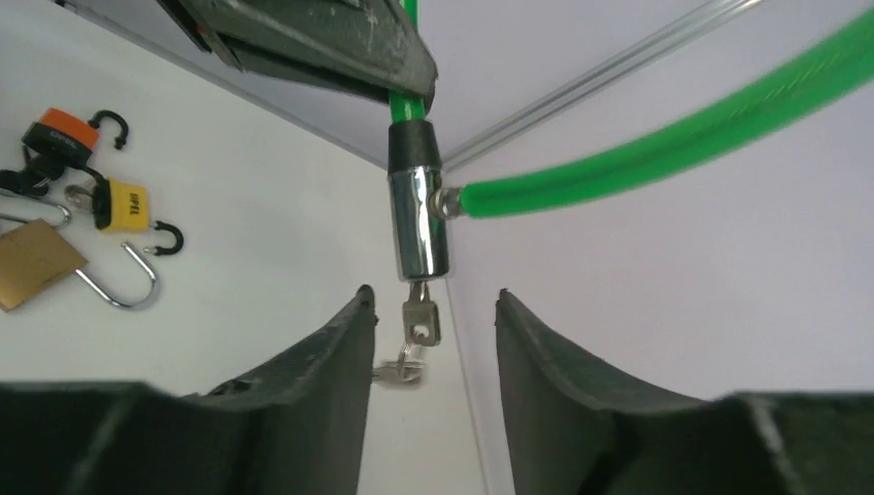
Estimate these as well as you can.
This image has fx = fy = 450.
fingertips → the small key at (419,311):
0.3 in
